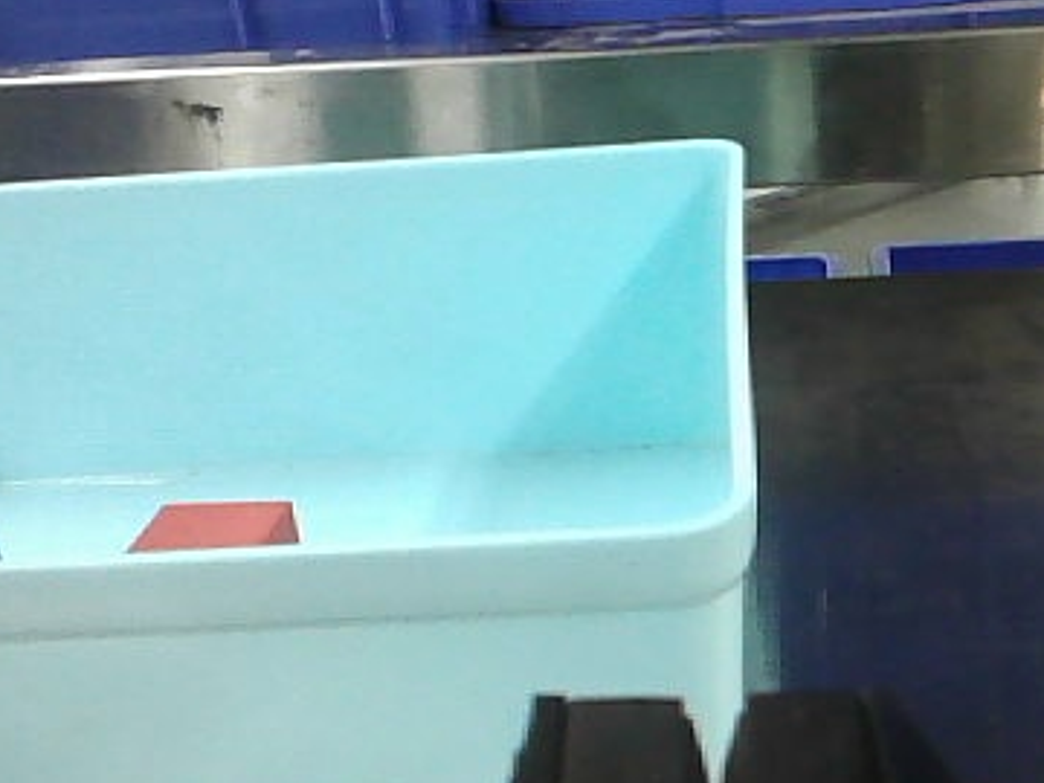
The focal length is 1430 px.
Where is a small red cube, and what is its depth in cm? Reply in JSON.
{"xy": [184, 523], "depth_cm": 36.3}
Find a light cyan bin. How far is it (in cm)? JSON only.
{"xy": [82, 761], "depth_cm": 24.6}
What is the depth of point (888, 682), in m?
0.36
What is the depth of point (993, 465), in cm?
45.8
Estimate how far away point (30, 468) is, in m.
0.48
